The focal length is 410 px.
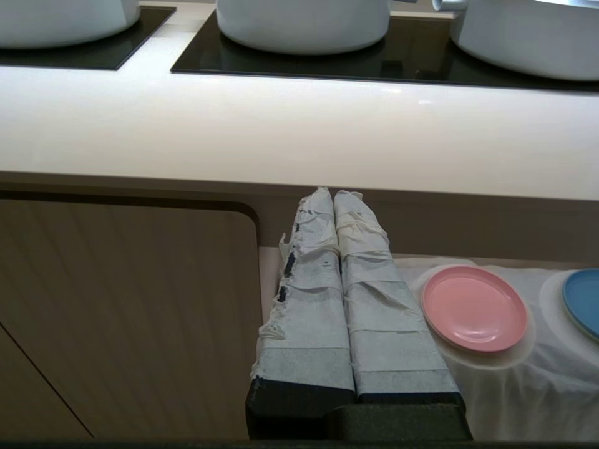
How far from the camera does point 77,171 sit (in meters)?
0.433

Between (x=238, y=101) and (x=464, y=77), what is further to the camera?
(x=464, y=77)

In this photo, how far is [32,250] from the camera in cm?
51.0

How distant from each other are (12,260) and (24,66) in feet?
1.078

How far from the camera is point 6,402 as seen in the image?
0.833 metres

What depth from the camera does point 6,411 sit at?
2.834 ft

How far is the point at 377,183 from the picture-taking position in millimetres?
431

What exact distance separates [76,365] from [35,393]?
0.182 metres

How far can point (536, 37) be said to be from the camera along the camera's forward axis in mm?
606

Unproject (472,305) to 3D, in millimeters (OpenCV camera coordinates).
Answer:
(355, 168, 833)

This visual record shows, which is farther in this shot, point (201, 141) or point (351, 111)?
point (351, 111)

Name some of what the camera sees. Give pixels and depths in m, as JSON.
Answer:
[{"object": "cabinet door", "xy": [80, 312], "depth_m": 0.597}, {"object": "pink plate", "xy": [474, 308], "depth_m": 0.828}]

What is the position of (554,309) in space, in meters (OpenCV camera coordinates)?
(0.527, 0.176, 0.835)

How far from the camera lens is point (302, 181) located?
0.432m

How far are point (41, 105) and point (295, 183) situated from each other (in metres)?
0.380

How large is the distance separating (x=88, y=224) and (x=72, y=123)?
5.38 inches

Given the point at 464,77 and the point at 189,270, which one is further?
the point at 464,77

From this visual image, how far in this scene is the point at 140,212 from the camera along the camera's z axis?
457mm
